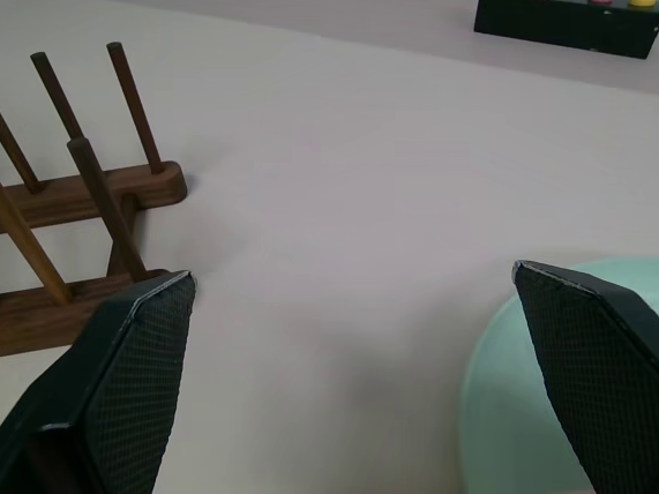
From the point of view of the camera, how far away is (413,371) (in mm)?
193

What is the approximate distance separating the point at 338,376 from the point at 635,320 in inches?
5.46

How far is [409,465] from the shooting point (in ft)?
0.54

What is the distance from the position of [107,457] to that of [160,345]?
0.02 m

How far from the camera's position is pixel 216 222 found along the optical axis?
27.5 centimetres

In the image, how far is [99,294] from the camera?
8.29 inches

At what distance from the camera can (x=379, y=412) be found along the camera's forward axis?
181mm

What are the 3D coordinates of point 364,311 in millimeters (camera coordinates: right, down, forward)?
(16, 31, 217)

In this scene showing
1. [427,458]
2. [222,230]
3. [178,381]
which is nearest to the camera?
[178,381]

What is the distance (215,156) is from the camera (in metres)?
0.33

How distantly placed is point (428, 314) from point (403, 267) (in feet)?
0.11

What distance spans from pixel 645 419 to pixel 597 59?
1.588ft

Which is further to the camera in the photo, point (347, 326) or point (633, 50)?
point (633, 50)

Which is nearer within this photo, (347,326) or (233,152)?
(347,326)

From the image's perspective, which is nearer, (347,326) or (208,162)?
(347,326)

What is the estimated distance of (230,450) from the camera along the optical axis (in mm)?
172

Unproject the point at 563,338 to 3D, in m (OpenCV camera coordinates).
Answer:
(0.042, 0.017, 0.083)

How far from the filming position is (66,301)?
0.21 meters

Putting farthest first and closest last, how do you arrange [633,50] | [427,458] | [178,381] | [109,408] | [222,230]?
[633,50]
[222,230]
[427,458]
[178,381]
[109,408]

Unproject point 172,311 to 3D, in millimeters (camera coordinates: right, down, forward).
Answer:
(-30, 12, 86)

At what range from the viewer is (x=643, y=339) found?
0.07m

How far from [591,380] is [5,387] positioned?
0.23 metres

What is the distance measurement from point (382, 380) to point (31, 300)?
0.549 feet
